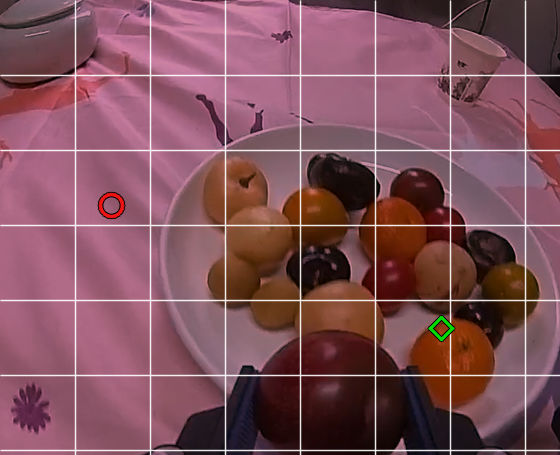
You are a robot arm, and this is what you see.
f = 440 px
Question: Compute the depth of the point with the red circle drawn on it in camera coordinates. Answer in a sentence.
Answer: The point with the red circle drawn on it appears at a camera distance of 0.296 metres.

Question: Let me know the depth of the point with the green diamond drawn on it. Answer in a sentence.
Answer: In camera coordinates, the point with the green diamond drawn on it has a depth of 0.204 metres.

